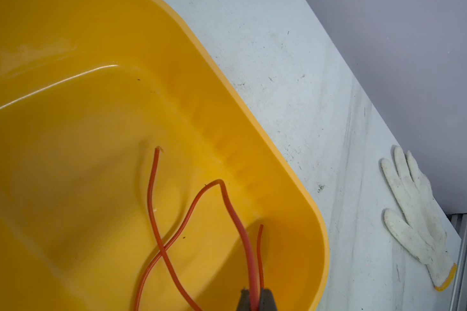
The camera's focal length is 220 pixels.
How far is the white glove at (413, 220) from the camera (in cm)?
32.4
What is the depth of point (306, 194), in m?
0.164
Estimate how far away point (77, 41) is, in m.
0.144
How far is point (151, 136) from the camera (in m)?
0.180
